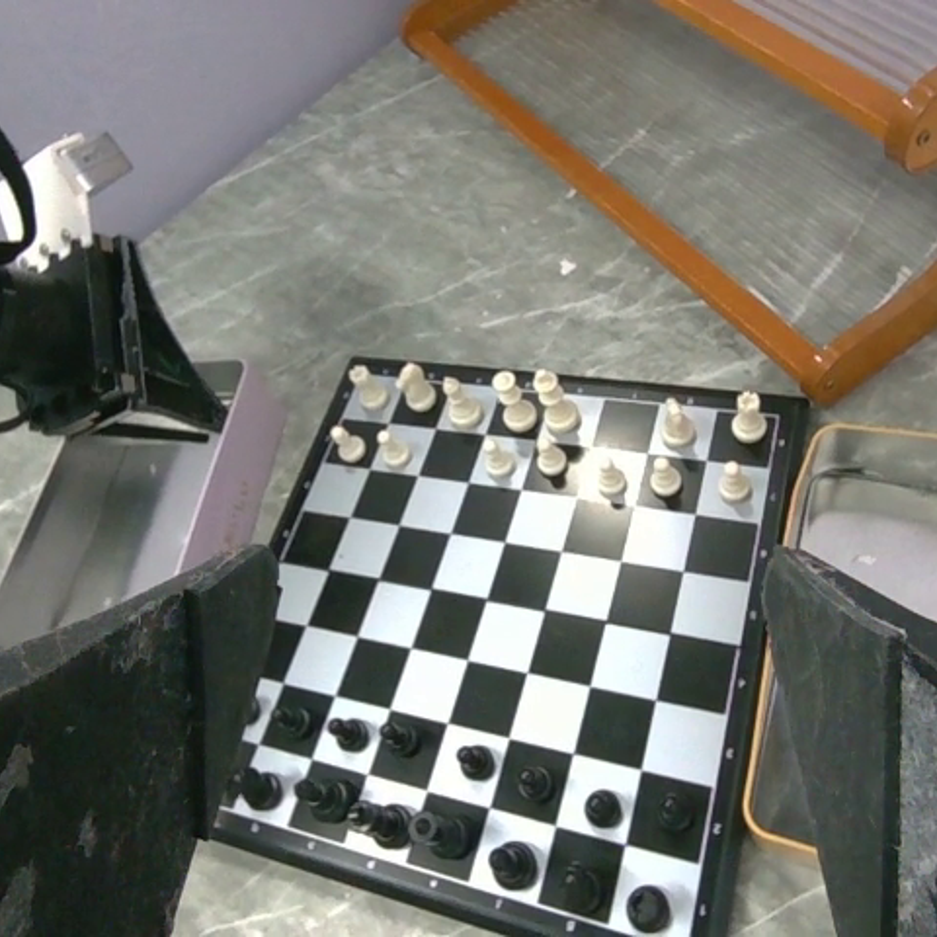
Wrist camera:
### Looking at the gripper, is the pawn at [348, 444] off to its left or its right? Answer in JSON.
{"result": "left"}

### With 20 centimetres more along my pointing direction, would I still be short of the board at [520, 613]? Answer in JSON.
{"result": false}

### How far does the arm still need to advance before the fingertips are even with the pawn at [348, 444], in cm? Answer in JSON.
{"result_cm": 24.6}

